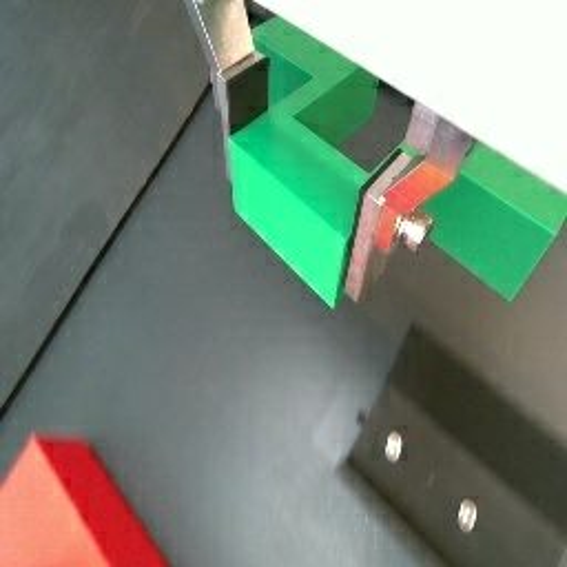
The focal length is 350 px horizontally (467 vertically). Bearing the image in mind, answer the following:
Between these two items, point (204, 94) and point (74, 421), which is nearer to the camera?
point (74, 421)

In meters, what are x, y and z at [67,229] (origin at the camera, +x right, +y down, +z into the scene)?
(-0.201, -0.041, 0.330)

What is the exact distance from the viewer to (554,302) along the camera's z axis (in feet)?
0.78

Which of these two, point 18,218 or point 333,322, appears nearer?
point 333,322

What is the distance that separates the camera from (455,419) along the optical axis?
222 mm

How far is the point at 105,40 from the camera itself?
320 millimetres

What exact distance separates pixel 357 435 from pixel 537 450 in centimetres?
10.5

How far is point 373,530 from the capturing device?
231mm

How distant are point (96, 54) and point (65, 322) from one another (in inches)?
7.67

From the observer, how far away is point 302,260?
0.488 ft

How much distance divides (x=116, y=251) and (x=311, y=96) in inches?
10.16

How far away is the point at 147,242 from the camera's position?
0.34 metres

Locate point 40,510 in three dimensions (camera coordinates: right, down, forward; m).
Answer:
(-0.161, 0.115, 0.235)

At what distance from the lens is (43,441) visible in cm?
25.5

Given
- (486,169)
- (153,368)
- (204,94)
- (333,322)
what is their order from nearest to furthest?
(486,169) < (333,322) < (153,368) < (204,94)

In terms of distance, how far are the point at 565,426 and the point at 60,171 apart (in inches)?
16.74

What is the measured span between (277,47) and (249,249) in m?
0.14

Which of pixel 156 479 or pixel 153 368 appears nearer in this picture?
pixel 156 479

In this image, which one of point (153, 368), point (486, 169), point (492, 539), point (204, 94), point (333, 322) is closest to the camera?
point (486, 169)

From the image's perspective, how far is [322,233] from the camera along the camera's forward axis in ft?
0.43

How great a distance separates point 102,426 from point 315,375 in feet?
0.62

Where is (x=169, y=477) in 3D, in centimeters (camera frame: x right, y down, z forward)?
(-8.6, 11.5, 27.5)

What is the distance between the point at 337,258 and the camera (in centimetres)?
13.0
